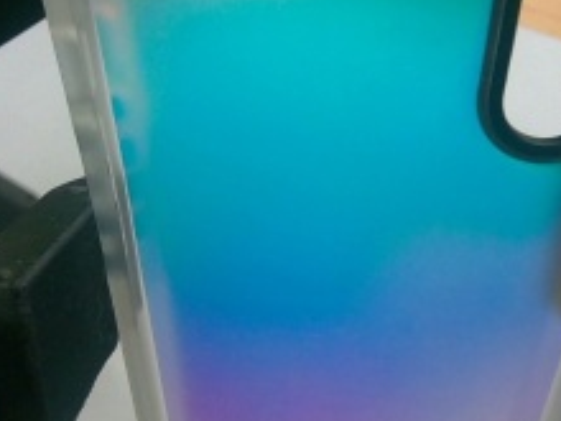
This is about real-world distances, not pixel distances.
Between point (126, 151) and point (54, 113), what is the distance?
0.367m

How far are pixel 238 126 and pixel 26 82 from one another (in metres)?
0.422

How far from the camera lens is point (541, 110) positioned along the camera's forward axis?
1.055 feet

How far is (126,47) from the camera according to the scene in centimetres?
6.6

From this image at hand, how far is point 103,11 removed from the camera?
0.064m

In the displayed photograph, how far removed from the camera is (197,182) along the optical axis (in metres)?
0.075

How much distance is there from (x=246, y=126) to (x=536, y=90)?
12.31 inches

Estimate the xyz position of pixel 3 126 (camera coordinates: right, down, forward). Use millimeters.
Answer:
(-200, -61, 410)

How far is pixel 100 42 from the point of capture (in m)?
0.066

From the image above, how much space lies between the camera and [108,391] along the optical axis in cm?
27.1

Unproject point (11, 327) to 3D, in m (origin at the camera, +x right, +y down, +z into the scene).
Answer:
(-0.031, 0.013, 0.064)

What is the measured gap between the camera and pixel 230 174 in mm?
74

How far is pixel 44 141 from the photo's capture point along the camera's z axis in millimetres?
391

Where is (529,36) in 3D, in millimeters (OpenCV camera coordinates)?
(165, -115, 361)

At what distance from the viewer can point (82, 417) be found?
0.266m
